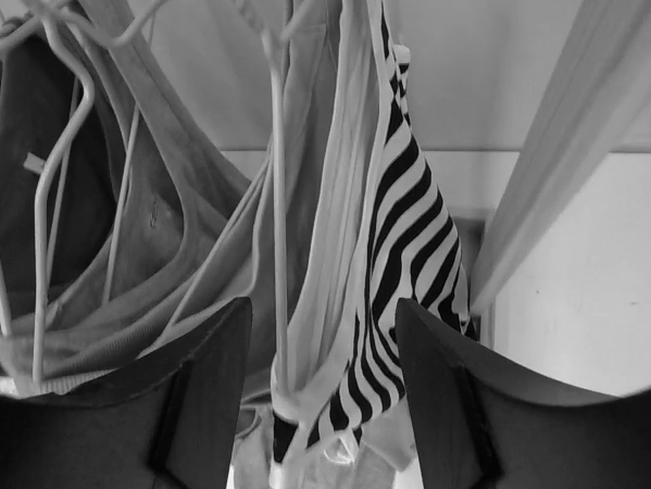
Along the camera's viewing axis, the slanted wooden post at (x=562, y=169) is 17.4 centimetres out.
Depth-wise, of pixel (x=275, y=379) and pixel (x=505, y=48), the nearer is pixel (x=275, y=379).
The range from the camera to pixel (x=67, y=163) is 30.9 centimetres.
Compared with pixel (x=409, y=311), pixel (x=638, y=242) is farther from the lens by 42.3 centimetres.
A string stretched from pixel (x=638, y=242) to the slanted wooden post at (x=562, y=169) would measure 49.1 centimetres.
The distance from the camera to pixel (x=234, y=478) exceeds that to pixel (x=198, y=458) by 43.3 centimetres.
